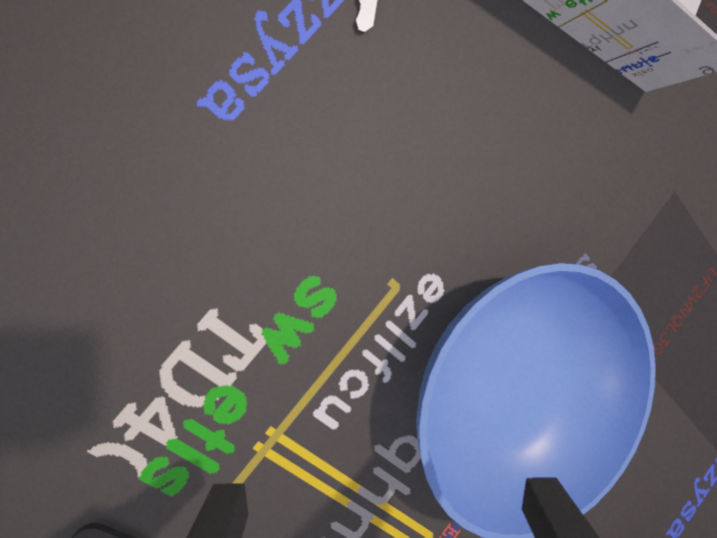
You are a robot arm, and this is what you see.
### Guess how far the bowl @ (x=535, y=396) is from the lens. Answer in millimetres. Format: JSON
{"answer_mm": 212}

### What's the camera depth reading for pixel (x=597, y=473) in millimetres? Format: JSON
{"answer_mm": 201}

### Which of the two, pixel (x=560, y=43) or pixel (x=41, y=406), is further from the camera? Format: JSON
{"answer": "pixel (x=560, y=43)"}

